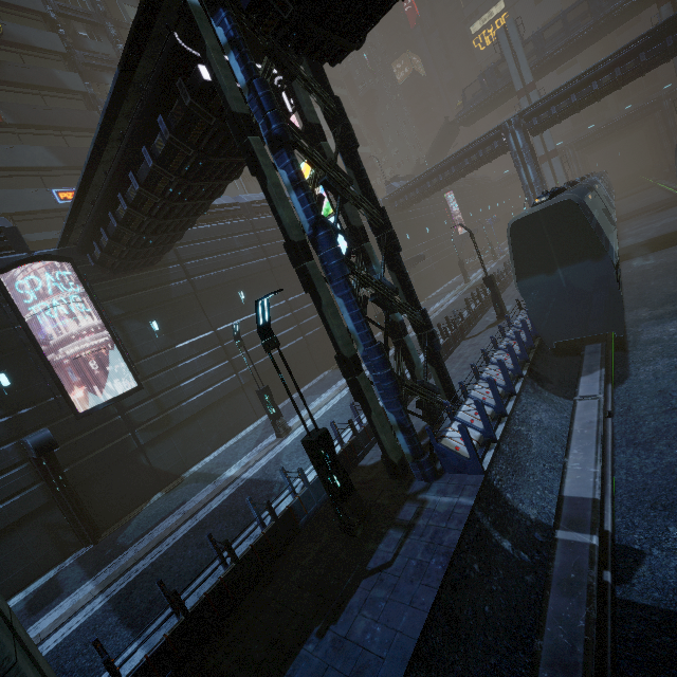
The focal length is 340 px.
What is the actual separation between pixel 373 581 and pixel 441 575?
129 cm

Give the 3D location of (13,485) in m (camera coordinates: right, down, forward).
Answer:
(-12.06, 5.43, 12.55)

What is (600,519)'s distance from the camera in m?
6.04

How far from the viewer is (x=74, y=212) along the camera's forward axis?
43.4 ft

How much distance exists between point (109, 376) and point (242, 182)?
31.5m

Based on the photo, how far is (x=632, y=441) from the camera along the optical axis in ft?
27.1

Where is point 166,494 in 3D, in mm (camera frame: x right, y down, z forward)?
(-7701, 6990, 15164)

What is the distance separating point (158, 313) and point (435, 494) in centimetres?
1606

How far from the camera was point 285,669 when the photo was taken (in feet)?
18.0

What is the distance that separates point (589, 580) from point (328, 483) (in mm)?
4685

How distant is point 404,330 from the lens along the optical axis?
1027 centimetres

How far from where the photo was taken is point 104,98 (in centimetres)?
3058

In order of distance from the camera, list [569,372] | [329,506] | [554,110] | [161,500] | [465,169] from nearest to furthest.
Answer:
1. [329,506]
2. [569,372]
3. [161,500]
4. [554,110]
5. [465,169]

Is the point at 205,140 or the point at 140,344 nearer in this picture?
the point at 205,140

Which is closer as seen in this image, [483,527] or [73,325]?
[483,527]

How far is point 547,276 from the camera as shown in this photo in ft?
38.8

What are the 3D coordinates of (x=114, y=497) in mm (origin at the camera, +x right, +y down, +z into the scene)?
(-9754, 6941, 14758)

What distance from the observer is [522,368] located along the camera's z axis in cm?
1170

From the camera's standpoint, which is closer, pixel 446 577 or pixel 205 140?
pixel 446 577

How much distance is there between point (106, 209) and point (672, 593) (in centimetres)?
1795

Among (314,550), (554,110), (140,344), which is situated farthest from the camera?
(554,110)

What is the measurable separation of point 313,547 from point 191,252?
56.4 ft

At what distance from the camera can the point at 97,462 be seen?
14.4 meters
